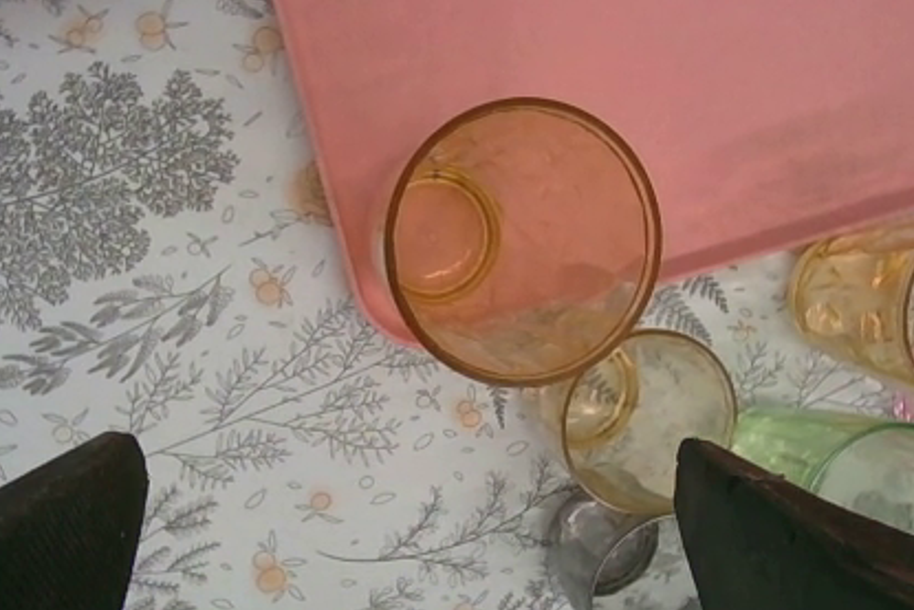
Input: What forward distance along the approach axis separates the fingertips from the green-rimmed @ <899, 474>? Round it.
Output: 12 cm
Input: What distance lies between the salmon-pink tray @ <815, 12> and the tips of the gripper? Round it.
Output: 37 cm
